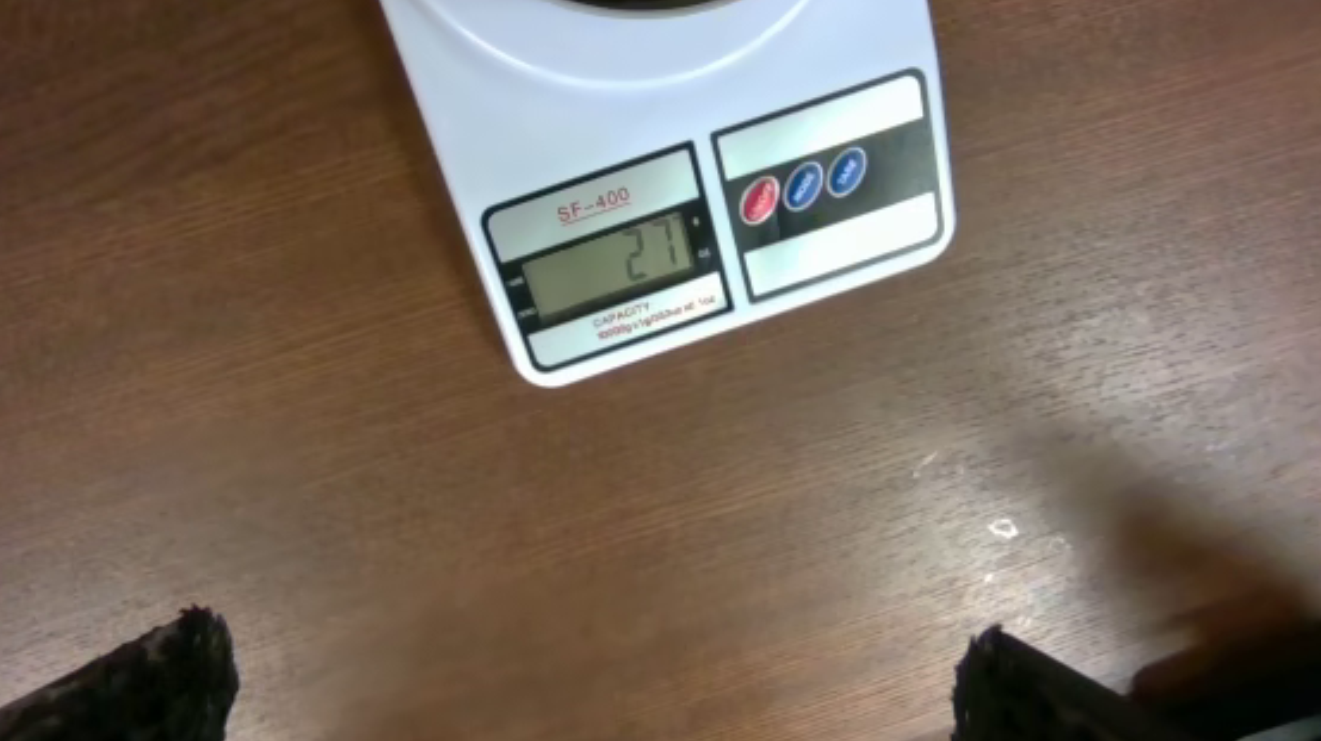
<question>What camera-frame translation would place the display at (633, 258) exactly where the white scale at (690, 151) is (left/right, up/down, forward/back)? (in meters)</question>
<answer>0.017 right, 0.031 up, 0.010 back</answer>
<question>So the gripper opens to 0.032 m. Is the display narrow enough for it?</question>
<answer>Yes</answer>
